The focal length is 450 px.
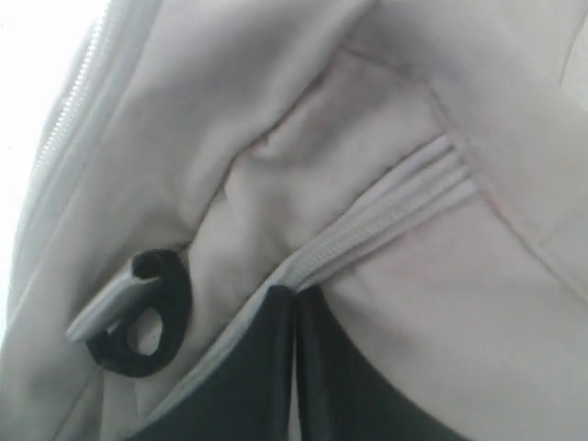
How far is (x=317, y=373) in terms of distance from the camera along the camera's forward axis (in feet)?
0.256

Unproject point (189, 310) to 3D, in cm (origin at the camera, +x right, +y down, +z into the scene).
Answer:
(-2.7, 2.8, 12.0)

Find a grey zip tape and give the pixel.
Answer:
[386, 221]

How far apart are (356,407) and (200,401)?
0.023 metres

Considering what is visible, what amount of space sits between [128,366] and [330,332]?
0.198 feet

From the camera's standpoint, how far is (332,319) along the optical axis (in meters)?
0.097

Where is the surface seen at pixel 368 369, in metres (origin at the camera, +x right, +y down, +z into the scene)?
(0.013, 0.030, 0.080)

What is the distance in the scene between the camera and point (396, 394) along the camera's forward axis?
0.231ft

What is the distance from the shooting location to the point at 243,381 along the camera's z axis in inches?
2.92

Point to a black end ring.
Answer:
[138, 318]

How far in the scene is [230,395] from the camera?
0.230 feet

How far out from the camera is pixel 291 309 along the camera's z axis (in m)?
0.103

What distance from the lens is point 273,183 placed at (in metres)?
0.113

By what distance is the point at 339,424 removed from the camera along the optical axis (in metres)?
0.062
